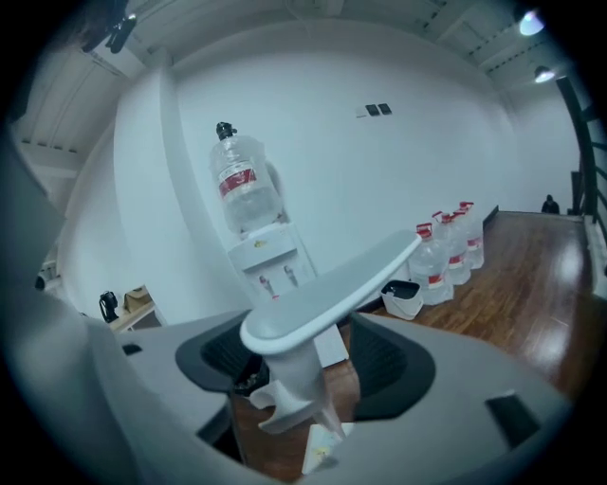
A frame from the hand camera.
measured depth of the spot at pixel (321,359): 65.3 cm
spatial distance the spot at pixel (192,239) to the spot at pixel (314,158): 80.5 cm
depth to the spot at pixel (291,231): 56.3 cm
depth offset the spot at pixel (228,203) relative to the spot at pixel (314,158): -21.0 cm
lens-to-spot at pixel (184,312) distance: 62.5 cm
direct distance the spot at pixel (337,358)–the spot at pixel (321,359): 9.0 cm
